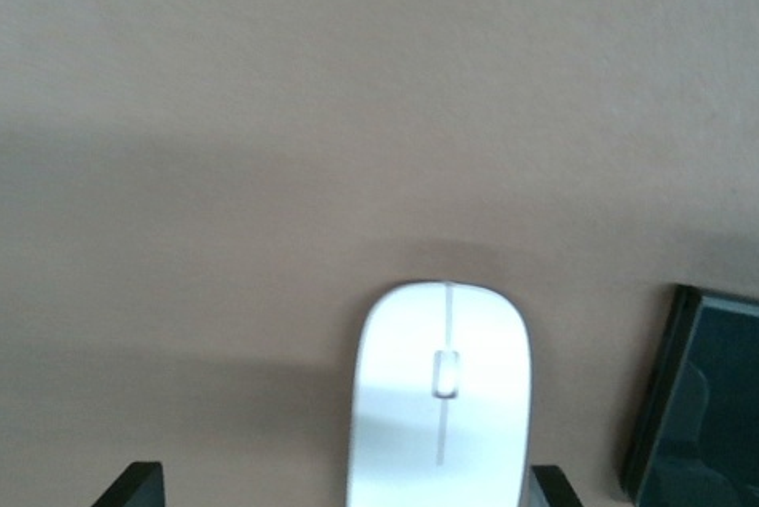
In the camera's image, would moving the black phone at x=756, y=415 straight to the right head it toward the white mouse at x=438, y=432?
no
If I exchange the positions of the black phone at x=756, y=415 and the white mouse at x=438, y=432, which way does the white mouse at x=438, y=432 travel in this photo, right or left?
right
